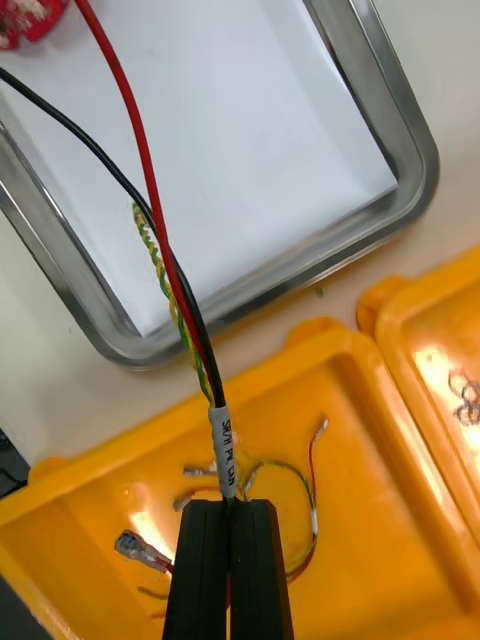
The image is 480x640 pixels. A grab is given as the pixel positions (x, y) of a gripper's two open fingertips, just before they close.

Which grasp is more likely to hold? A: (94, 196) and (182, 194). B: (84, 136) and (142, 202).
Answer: A

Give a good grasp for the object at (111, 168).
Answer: [[93, 205], [135, 133]]

